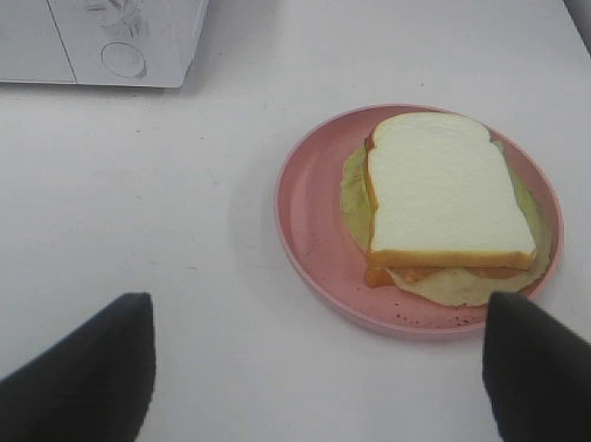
| the round pink plate at 299,218 camera range (millimeters) | 444 |
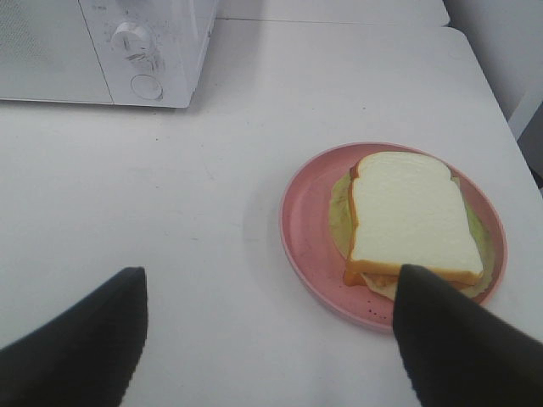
| the pink plate at 305,229 camera range (millimeters) | 426 |
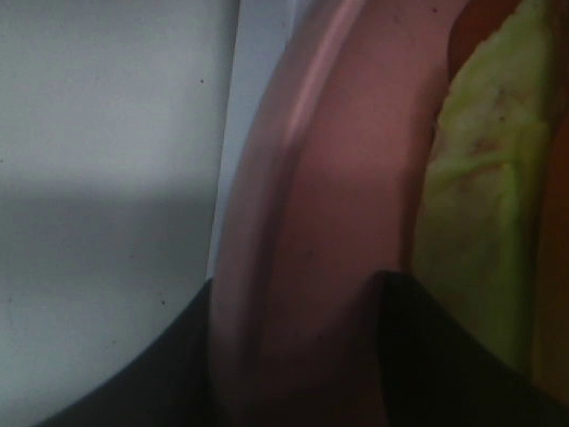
| the sandwich at 489,210 camera range (millimeters) | 117 |
